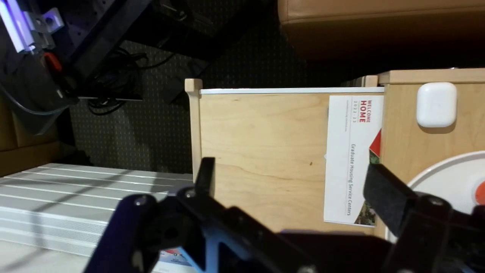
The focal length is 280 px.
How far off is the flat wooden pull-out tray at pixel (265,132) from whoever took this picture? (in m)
about 0.496 m

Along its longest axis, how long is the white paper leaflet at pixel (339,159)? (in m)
about 0.218 m

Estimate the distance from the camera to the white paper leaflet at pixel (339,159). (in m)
about 0.468 m

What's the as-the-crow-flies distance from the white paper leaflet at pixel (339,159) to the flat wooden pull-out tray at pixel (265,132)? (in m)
about 0.133 m

